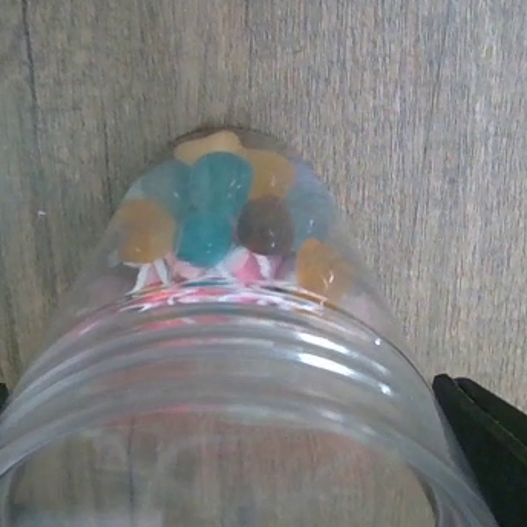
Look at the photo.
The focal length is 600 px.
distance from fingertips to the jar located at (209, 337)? About 17 mm from the jar located at (209, 337).
